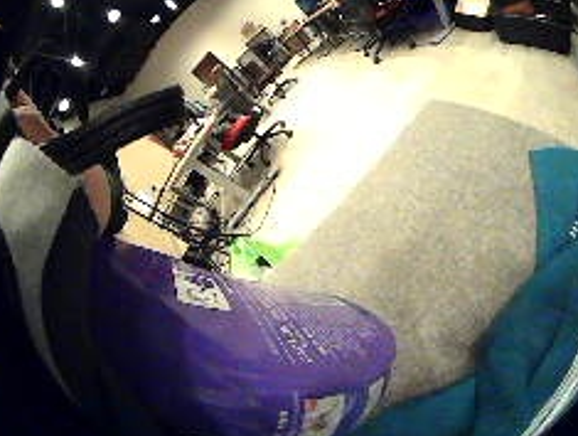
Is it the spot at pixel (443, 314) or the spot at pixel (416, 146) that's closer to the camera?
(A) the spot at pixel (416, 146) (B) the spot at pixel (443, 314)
B
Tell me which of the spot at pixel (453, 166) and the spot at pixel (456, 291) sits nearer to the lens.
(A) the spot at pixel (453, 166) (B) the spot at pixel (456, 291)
B
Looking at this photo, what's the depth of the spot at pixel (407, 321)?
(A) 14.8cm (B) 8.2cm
A
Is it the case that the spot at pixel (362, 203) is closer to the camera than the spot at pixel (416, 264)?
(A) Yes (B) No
B
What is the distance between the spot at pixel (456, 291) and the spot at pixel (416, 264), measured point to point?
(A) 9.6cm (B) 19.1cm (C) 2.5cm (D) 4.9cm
D
